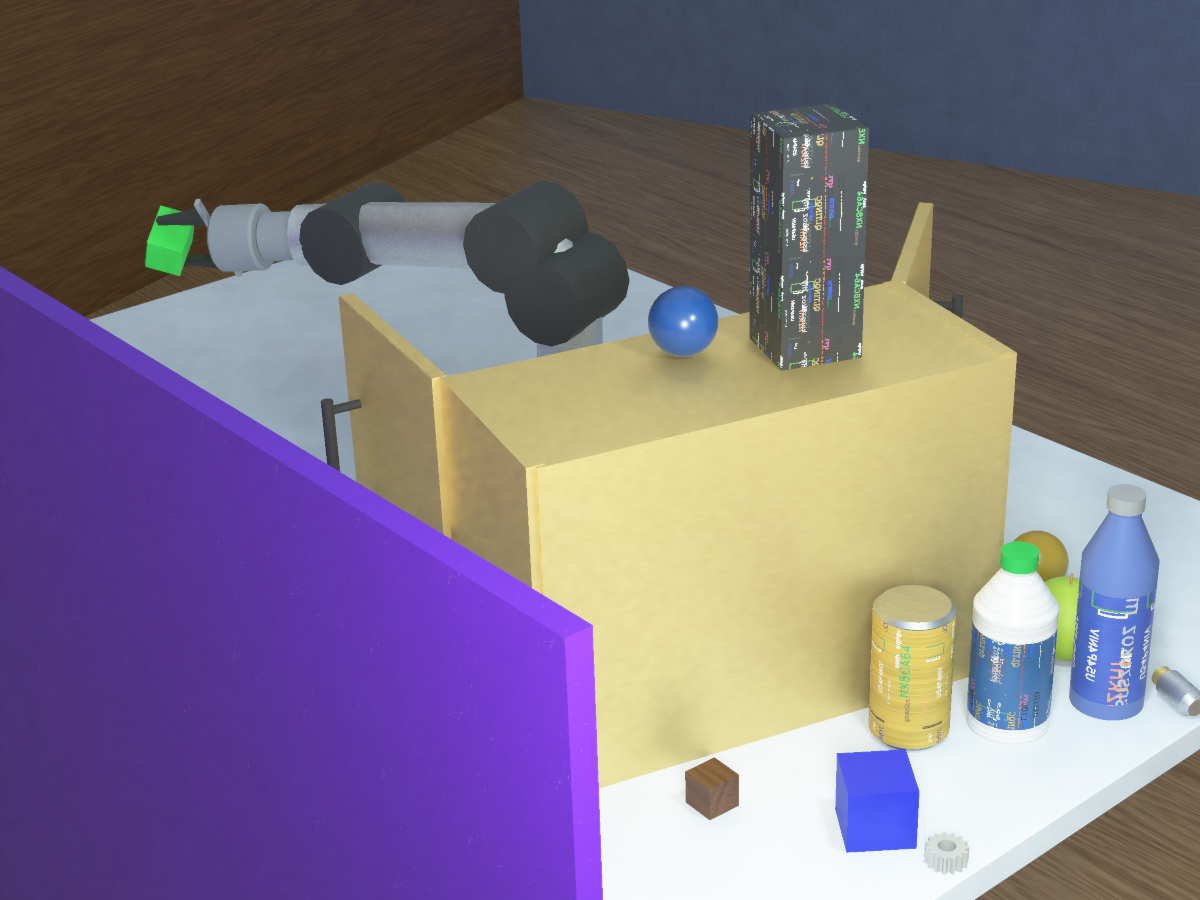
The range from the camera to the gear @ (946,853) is 148 centimetres.
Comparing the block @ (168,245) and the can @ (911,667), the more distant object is the block.
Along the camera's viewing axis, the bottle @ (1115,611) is 160 centimetres out.
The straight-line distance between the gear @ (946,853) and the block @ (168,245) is 120 centimetres.
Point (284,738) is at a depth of 143 centimetres.
